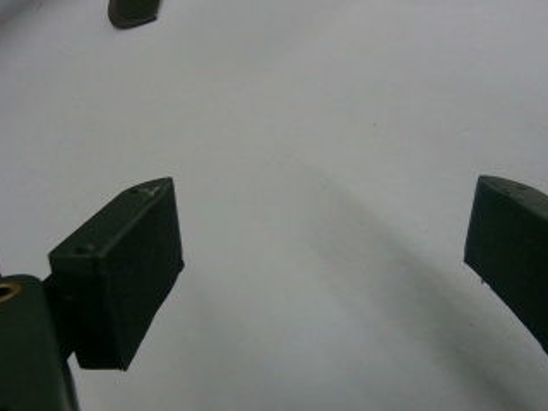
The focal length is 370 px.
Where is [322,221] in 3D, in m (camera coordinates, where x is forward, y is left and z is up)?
(0.158, -0.021, -0.007)

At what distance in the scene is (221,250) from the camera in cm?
16.9

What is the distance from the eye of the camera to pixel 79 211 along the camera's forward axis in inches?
8.61

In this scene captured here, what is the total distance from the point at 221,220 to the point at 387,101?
97mm

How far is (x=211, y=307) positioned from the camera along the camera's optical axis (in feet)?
0.52

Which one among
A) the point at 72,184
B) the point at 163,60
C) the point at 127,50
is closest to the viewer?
the point at 72,184

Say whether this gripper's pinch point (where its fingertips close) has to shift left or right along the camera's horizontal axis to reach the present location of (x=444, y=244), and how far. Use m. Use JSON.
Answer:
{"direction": "right", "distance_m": 0.047}

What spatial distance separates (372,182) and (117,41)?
0.804 ft

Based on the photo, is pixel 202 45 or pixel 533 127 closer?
pixel 533 127

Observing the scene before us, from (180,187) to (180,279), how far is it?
5.1 cm

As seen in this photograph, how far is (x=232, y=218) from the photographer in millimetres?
176

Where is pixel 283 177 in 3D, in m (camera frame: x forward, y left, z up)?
(0.176, -0.005, 0.013)

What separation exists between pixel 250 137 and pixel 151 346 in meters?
0.11

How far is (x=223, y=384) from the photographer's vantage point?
0.14 meters

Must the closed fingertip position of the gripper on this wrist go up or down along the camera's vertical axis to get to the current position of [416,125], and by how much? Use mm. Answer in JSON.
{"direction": "up", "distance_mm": 42}

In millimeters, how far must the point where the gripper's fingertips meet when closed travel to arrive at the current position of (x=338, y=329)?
45

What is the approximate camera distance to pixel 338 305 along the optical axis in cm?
13.8

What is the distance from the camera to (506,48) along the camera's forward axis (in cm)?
16.5

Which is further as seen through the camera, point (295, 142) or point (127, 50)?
point (127, 50)

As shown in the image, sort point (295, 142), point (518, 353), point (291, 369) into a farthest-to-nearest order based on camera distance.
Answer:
point (295, 142)
point (291, 369)
point (518, 353)

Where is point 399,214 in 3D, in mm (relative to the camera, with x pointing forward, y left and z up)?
(146, -50, -4)

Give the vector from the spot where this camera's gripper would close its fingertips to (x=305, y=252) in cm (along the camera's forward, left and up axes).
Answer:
(4.2, 0.3, -1.3)

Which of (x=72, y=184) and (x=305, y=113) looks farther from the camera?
(x=72, y=184)

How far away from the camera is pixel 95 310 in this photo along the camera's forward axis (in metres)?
0.07

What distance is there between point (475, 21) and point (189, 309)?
194mm

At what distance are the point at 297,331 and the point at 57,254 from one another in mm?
94

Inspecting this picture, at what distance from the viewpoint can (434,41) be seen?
0.18 m
